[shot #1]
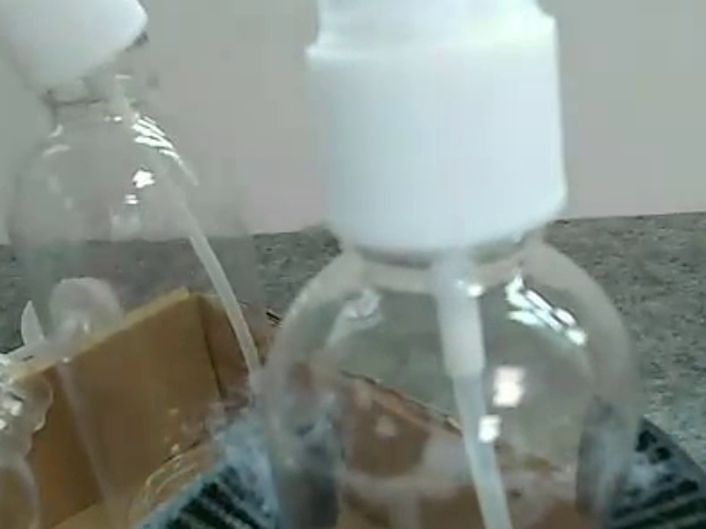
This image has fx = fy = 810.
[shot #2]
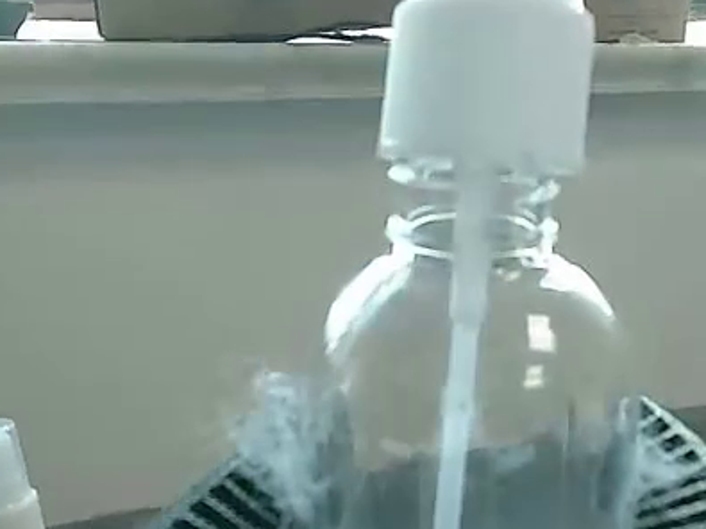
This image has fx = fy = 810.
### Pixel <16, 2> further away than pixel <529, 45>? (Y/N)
Y

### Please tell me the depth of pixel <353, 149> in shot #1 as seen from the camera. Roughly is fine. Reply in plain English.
Depth: 7 cm.

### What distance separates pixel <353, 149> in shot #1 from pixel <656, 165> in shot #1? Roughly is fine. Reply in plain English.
Just about 24 cm.

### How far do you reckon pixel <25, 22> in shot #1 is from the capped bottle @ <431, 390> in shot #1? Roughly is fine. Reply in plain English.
Approximately 8 cm.

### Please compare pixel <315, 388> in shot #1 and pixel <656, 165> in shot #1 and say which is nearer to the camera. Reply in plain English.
I'd say pixel <315, 388> in shot #1.

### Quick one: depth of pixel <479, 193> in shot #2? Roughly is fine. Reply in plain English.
Close to 9 cm.

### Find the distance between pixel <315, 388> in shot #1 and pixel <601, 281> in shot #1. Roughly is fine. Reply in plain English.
The distance is about 19 cm.

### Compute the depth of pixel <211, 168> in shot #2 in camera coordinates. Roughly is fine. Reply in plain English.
46 cm or so.

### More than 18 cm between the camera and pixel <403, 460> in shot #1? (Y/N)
N

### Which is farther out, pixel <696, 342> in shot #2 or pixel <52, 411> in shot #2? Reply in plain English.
Pixel <696, 342> in shot #2 is more distant.

